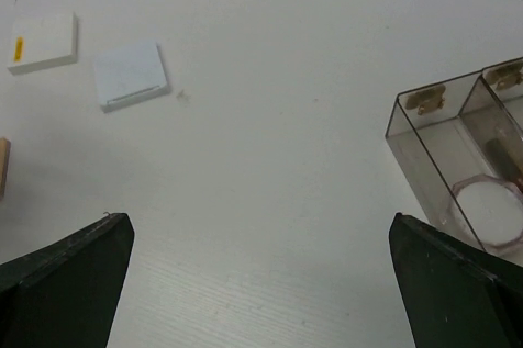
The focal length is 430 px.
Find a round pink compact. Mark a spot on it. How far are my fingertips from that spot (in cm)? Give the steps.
Where the fingertips would meet: pixel (257, 223), depth ≈ 14.9 cm
Round pink compact: pixel (492, 212), depth ≈ 34.2 cm
Ahead = object depth - fingertip depth = 34.2 - 14.9 = 19.3 cm
Right of the fingertips ≈ 18.7 cm
Down from the fingertips ≈ 1.9 cm
Total distance = √(ahead² + right² + down²) = √(19.3² + 18.7² + 1.9²) = 26.9 cm
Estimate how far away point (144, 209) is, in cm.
40.0
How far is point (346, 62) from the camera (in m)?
0.47
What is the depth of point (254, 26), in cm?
50.4
